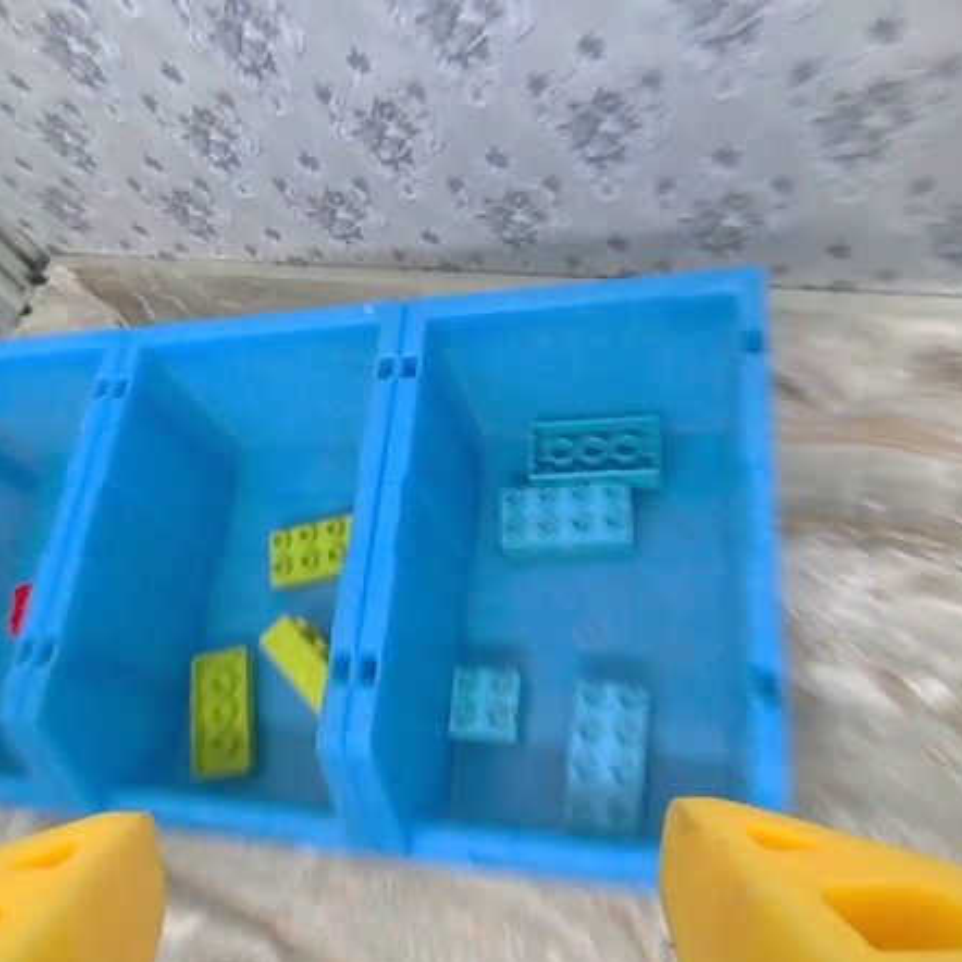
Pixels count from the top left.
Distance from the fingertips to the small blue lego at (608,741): two hundred ninety-nine millimetres.
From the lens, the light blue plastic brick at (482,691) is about three hundred ninety-nine millimetres away.
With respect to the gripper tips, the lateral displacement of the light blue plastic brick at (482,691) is thirty-eight millimetres right.
